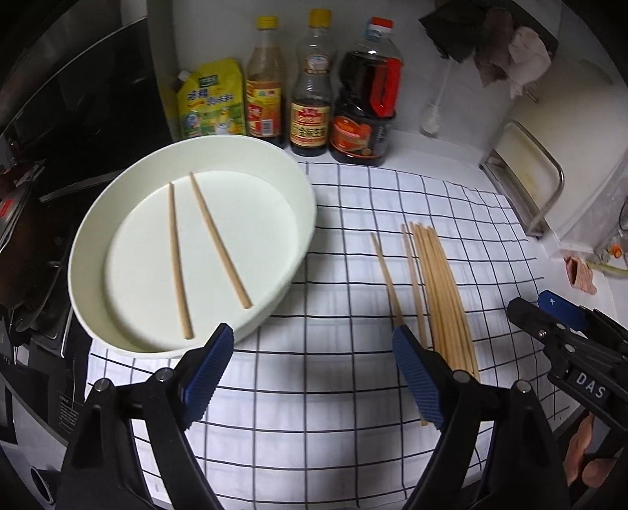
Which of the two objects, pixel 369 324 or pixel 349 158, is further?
pixel 349 158

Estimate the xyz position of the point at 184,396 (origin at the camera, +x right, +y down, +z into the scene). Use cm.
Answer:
(-4.3, 4.4, 6.3)

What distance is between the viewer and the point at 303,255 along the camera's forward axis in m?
0.185

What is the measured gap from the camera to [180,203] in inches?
11.10

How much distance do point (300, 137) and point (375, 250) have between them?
22.4cm

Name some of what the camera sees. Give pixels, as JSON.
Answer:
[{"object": "white dish", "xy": [298, 219]}]

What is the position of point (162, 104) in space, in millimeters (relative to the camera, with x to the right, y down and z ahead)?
(-244, -258, 266)

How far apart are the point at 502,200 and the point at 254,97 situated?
0.491 metres

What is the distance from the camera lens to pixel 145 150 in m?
0.333

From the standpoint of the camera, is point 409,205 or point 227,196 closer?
point 227,196

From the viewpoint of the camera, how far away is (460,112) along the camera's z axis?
0.356 m

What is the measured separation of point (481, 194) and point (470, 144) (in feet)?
0.519

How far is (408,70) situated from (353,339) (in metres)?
0.448

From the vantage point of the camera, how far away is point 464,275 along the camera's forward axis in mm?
285

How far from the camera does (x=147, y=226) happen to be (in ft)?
0.853

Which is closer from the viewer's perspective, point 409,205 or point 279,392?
point 279,392

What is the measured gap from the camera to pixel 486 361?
8.71 inches

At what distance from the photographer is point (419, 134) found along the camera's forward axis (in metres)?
0.414
